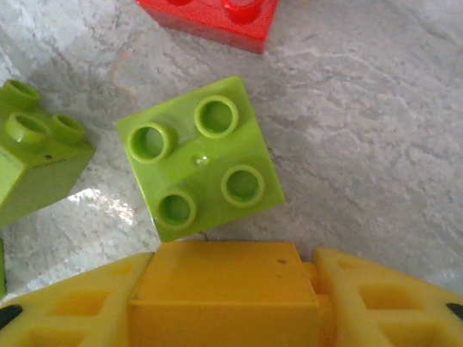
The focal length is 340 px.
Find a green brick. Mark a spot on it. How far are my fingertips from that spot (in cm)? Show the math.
Where the fingertips would meet: pixel (232, 268), depth ≈ 9.3 cm
Green brick: pixel (196, 149), depth ≈ 7.6 cm
Forward = object depth − fingertip depth = 7.6 − 9.3 = -1.7 cm
Right of the fingertips ≈ -0.8 cm
Down from the fingertips ≈ -3.4 cm
Total distance = √(forward² + right² + down²) = √((-1.7)² + (-0.8)² + (-3.4)²) = 3.9 cm
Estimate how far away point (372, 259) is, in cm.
9.6
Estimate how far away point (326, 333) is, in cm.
7.5
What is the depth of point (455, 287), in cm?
9.5
